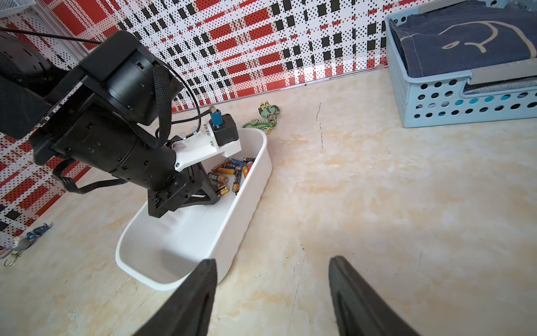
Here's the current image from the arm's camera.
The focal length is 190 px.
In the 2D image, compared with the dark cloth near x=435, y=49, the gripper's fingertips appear lower.
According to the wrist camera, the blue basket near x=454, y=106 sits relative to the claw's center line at 4.0 cm up.
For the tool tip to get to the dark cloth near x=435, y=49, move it 23.8 cm to the right, 10.7 cm up and 25.4 cm forward.
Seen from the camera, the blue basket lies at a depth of 26.0 cm.
